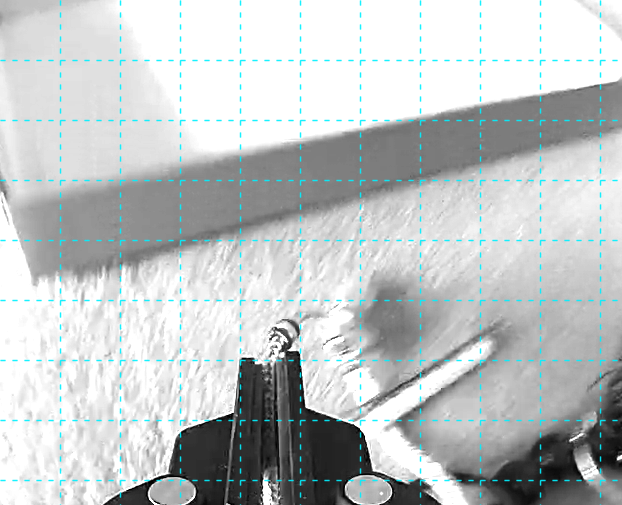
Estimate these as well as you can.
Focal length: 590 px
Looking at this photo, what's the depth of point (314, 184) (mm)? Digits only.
196

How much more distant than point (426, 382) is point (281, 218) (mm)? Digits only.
35

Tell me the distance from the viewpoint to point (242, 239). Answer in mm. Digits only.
196

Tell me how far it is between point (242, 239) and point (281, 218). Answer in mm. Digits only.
16

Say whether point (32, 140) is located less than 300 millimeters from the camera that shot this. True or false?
true

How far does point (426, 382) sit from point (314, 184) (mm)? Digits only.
74

